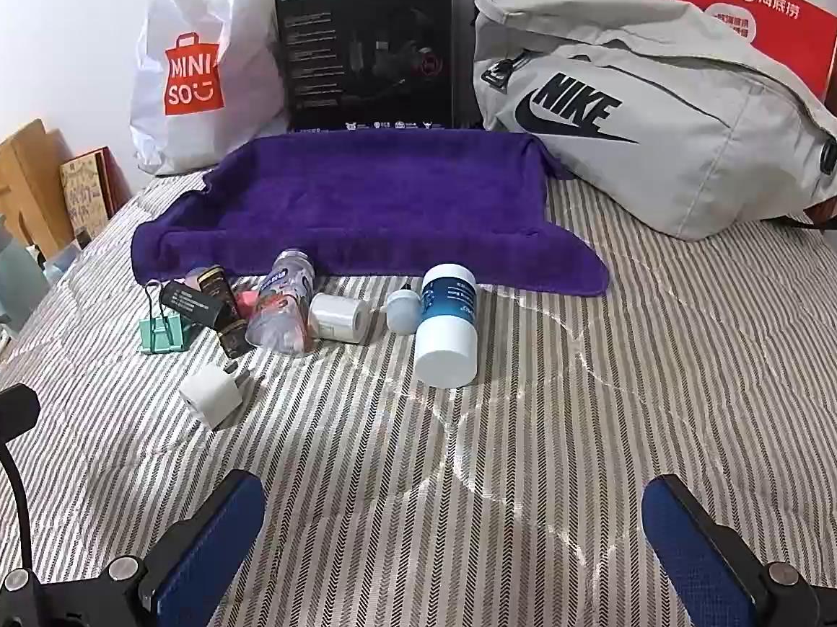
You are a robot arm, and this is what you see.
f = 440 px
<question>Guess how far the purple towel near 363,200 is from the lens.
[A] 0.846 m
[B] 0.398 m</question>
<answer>[B] 0.398 m</answer>
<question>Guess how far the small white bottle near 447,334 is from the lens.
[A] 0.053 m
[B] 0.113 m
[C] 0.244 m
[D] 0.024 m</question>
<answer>[C] 0.244 m</answer>
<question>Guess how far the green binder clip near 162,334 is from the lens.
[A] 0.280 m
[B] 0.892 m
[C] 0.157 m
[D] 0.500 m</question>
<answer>[A] 0.280 m</answer>
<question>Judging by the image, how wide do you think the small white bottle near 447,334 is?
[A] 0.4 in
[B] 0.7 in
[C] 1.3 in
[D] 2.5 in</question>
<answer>[C] 1.3 in</answer>
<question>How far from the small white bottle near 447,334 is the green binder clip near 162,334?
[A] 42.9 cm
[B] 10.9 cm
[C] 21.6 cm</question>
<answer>[C] 21.6 cm</answer>
